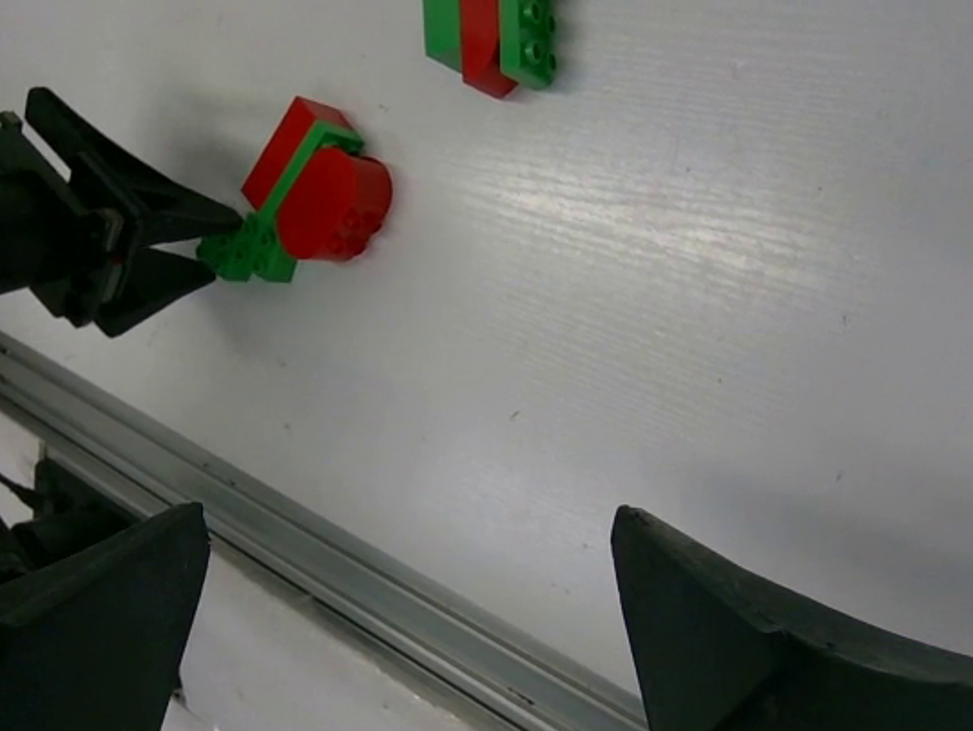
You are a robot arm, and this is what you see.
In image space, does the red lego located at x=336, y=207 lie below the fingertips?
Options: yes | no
no

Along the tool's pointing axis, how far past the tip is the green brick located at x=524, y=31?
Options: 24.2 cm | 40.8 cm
24.2 cm

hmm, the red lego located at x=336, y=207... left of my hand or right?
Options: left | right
left

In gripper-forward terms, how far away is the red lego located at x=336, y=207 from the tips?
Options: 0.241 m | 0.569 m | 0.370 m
0.241 m

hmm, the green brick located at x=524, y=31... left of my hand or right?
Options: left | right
right

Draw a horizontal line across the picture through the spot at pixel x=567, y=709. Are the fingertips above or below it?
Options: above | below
above

